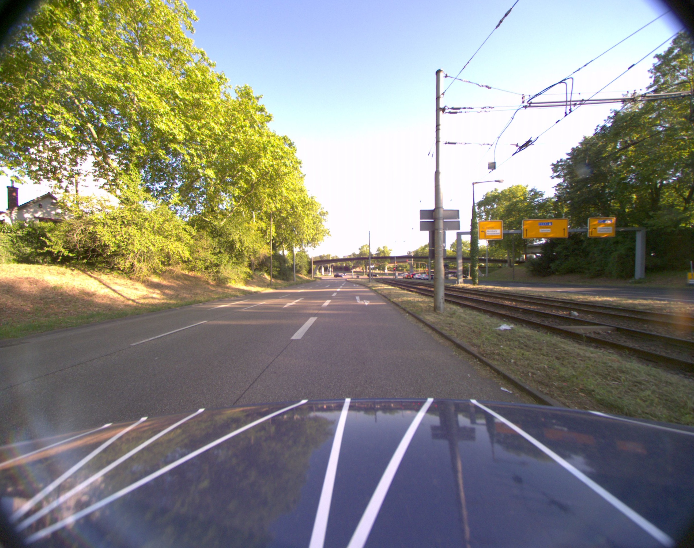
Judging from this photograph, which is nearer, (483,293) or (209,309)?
(209,309)

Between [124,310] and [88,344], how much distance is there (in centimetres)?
625

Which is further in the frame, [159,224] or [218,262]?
[218,262]

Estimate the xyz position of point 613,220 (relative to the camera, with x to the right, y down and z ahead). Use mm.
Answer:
(32836, -6890, 30132)

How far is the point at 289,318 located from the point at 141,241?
1118 centimetres

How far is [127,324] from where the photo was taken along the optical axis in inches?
373

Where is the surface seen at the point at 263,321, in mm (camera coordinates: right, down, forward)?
(-3199, 1673, 9190)

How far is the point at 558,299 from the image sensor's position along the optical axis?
12815 mm

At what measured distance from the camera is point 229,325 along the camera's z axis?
852cm

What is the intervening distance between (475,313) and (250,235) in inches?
940

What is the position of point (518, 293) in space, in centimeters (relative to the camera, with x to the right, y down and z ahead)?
(1113, 111, 1593)

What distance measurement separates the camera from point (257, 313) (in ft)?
36.2

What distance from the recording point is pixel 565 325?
7.28 metres

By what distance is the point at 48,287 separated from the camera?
11274 millimetres

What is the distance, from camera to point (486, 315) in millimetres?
8941

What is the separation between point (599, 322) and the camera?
25.5 feet

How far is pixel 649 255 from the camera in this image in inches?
1066

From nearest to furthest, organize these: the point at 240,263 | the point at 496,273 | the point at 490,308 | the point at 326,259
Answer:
the point at 490,308 → the point at 240,263 → the point at 496,273 → the point at 326,259

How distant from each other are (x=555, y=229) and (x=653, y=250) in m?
11.7

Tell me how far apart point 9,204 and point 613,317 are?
4017 cm

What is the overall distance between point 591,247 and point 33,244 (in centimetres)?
5666

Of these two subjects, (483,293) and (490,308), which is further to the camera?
(483,293)

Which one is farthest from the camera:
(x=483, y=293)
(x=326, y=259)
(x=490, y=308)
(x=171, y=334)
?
(x=326, y=259)
